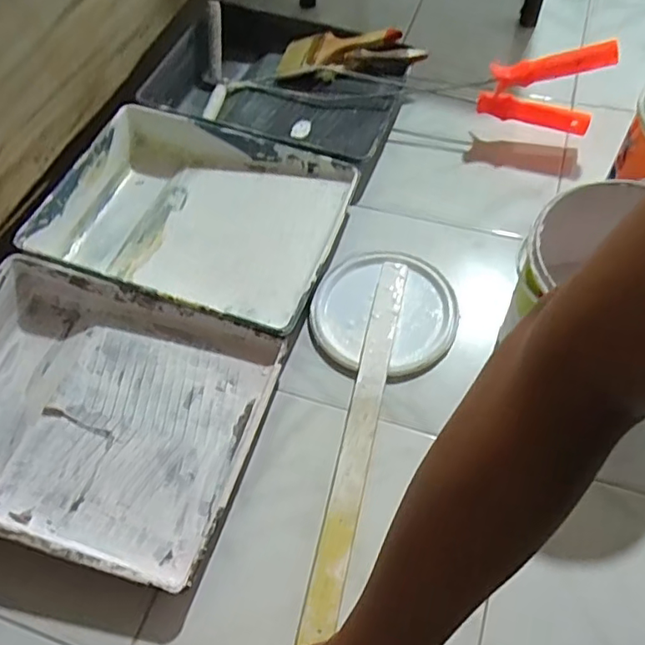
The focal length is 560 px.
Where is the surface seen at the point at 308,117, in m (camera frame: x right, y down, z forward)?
(-0.021, -0.312, 0.854)

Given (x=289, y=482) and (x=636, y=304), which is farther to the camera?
(x=289, y=482)

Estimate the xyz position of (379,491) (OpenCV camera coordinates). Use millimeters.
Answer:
(59, 176, 578)

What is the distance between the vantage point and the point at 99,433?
1.988 feet

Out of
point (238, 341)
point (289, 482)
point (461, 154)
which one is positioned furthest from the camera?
point (461, 154)

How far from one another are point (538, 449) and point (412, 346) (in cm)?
37.1

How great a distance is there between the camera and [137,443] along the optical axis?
598mm

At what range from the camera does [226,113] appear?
37.01 inches

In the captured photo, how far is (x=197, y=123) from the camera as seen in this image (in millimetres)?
791

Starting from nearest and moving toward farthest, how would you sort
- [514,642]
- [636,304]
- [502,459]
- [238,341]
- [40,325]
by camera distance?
[636,304] → [502,459] → [514,642] → [238,341] → [40,325]

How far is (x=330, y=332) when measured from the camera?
66.9 cm

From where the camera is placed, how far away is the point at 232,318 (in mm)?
633

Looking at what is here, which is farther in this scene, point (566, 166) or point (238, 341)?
point (566, 166)

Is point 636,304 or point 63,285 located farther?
point 63,285

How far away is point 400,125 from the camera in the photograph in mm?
876

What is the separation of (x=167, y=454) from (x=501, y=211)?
1.869ft

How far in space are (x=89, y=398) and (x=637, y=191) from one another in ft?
2.00

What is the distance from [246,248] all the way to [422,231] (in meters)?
0.24

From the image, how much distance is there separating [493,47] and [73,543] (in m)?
1.12

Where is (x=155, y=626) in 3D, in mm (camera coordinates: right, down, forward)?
(-152, 276, 512)

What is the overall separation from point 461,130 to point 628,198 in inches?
13.85

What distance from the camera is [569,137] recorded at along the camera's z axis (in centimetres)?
80.4

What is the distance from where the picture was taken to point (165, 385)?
0.63 m
